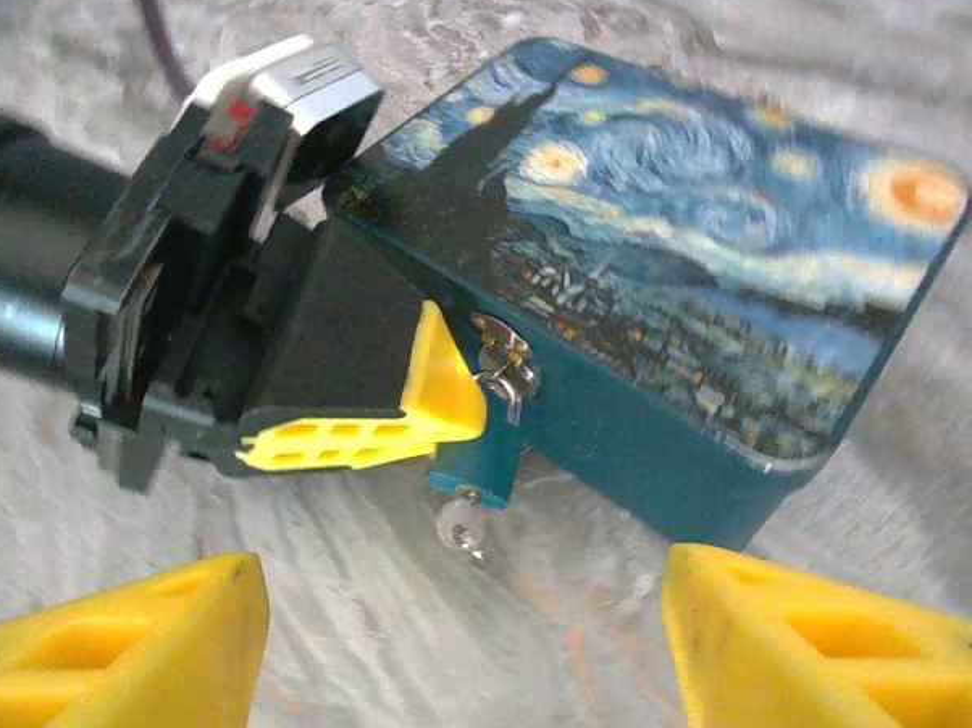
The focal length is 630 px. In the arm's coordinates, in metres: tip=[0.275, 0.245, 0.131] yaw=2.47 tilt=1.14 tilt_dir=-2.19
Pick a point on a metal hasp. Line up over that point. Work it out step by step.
Metal hasp: pixel (504, 360)
Going straight down, the gripper lands at: (507, 715)
Offset right in the picture ≈ 0.007 m
Offset up in the picture ≈ 0.085 m
Picture right, in the arm's axes = (cos(yaw), sin(yaw)) = (cos(2.47), sin(2.47)) = (-0.783, 0.622)
Picture up, in the arm's axes = (-sin(yaw), cos(yaw)) = (-0.622, -0.783)
Move = offset right × picture right + offset up × picture up = 0.007 × (-0.783, 0.622) + 0.085 × (-0.622, -0.783) = (-0.058, -0.062) m
New position = tip + move = (0.275, 0.245) + (-0.058, -0.062) = (0.217, 0.183) m
Distance to move = √((-0.058)² + (-0.062)²) = 0.085 m
Lined up before the move (within 0.02 m)? 0.085 ≥ 0.02, so no
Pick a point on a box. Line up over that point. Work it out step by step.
Box: pixel (696, 276)
Going straight down, the gripper lands at: (507, 715)
Offset right in the picture ≈ 0.063 m
Offset up in the picture ≈ 0.094 m
Picture right, in the arm's axes = (cos(yaw), sin(yaw)) = (cos(2.47), sin(2.47)) = (-0.783, 0.622)
Picture up, in the arm's axes = (-sin(yaw), cos(yaw)) = (-0.622, -0.783)
Move = offset right × picture right + offset up × picture up = 0.063 × (-0.783, 0.622) + 0.094 × (-0.622, -0.783) = (-0.108, -0.034) m
New position = tip + move = (0.275, 0.245) + (-0.108, -0.034) = (0.167, 0.211) m
Distance to move = √((-0.108)² + (-0.034)²) = 0.113 m
Lined up before the move (within 0.02 m)? 0.113 ≥ 0.02, so no
